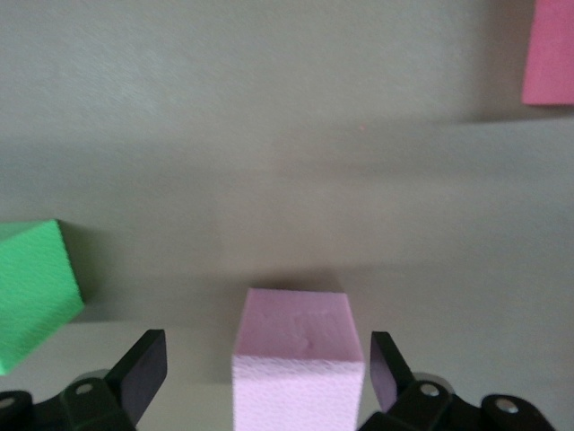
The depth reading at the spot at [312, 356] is one hundred sixty millimetres.
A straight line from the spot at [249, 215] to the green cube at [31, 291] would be one hundred twenty-three millimetres long.
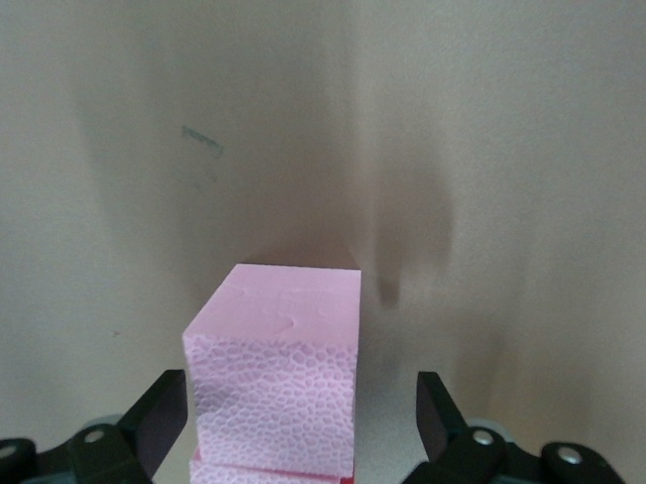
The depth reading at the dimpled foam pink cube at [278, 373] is one hundred thirty-three millimetres.
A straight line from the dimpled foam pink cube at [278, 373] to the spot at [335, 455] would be forty millimetres long.
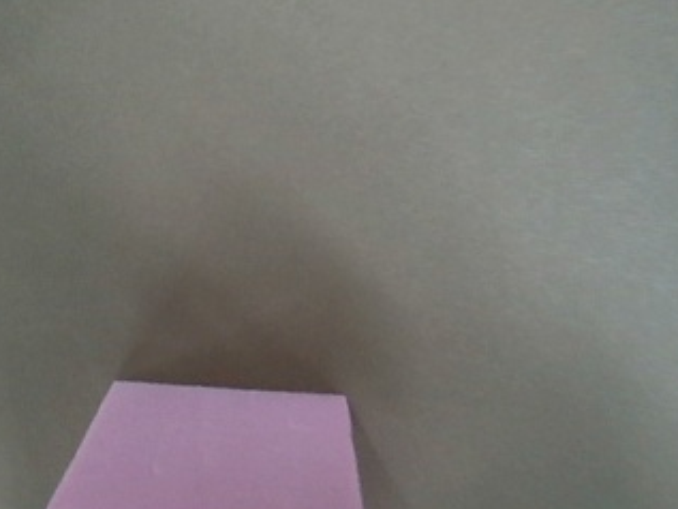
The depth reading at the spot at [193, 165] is one hundred ninety-five millimetres.
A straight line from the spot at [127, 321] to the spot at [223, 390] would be twenty-nine millimetres long.
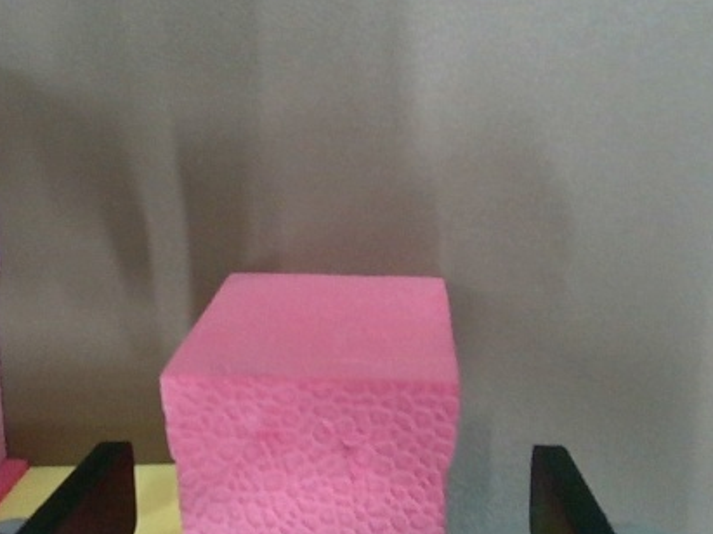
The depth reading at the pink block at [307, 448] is one hundred thirty-three millimetres.
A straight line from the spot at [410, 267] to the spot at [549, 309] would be forty millimetres long.
